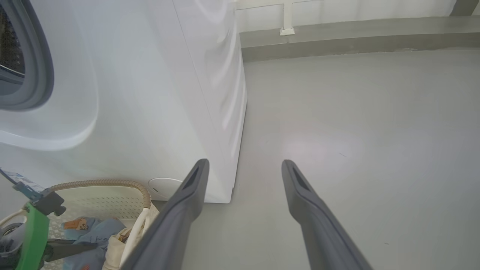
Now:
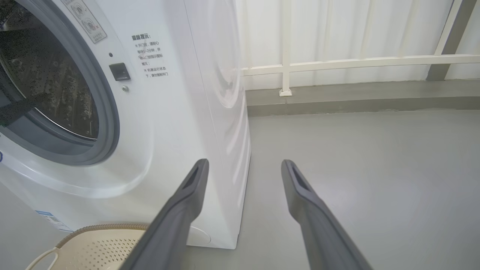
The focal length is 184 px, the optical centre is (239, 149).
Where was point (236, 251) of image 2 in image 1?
[230, 207]
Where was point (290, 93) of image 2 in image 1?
[292, 31]
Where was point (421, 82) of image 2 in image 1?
[444, 18]
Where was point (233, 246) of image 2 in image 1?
[227, 200]
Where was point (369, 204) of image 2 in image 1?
[383, 153]
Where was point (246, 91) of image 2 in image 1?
[241, 34]
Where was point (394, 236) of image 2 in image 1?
[411, 186]
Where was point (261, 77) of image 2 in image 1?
[258, 12]
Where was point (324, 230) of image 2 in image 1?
on the gripper
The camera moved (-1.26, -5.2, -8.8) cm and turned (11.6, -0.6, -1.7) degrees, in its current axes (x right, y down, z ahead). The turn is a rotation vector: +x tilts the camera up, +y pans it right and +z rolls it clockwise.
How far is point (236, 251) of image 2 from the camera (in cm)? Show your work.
Match in image 1: (230, 207)
Lens distortion: small
With the camera's turn undone = (230, 207) rotated by (-11.6, 0.6, 1.7) degrees = (229, 251)
Disparity in x = 229 − 236 = -7 px, too small to triangulate
Depth by eye ≈ 48.4 cm
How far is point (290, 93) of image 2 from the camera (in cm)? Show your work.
Match in image 1: (292, 31)
Lens distortion: small
With the camera's turn undone = (292, 31) rotated by (-11.6, 0.6, 1.7) degrees = (291, 79)
Disparity in y = 79 − 93 = -14 px
Pixels from centre = 79 − 149 = -70 px
Depth = (focal length × move down − pixels from centre × move ahead) ÷ disparity = (184 × (-5.2) − (-70) × (-8.8)) ÷ (-14) = (-956.8 − 616) ÷ (-14) = -1572.8 ÷ (-14) = 112.3 cm
